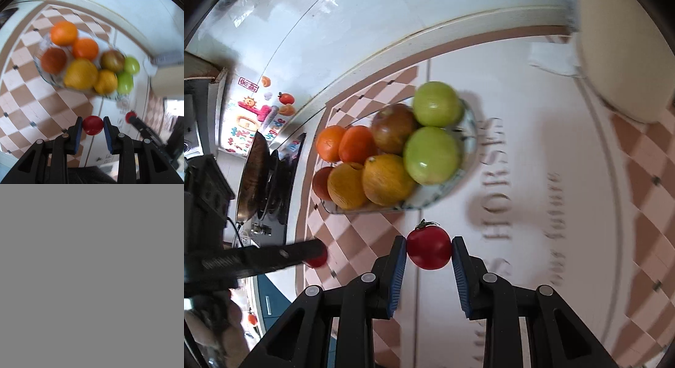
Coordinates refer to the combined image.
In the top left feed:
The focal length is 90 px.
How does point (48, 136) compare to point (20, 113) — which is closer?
point (20, 113)

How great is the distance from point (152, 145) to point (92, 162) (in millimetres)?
263

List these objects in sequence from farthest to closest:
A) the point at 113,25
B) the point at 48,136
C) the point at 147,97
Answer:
the point at 147,97 > the point at 113,25 > the point at 48,136

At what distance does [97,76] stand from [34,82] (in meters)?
0.143

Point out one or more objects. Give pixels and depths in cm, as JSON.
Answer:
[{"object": "red tomato", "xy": [92, 125], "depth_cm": 10.7}]

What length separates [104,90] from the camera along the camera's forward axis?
0.185 metres

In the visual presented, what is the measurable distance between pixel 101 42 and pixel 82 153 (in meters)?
0.328

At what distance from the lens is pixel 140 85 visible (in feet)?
1.051

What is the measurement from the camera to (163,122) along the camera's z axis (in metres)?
0.487

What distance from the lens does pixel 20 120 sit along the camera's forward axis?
0.483 feet

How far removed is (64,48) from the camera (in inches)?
7.43

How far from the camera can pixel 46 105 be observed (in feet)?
0.590

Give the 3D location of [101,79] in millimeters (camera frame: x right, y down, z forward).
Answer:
(19, -25, 174)

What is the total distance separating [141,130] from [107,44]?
0.236 meters

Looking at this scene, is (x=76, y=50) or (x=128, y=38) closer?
(x=76, y=50)

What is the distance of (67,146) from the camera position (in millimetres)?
63

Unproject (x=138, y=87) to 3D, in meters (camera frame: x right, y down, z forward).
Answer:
(0.186, -0.020, 0.314)

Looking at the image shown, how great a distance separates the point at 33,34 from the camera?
15.8 centimetres
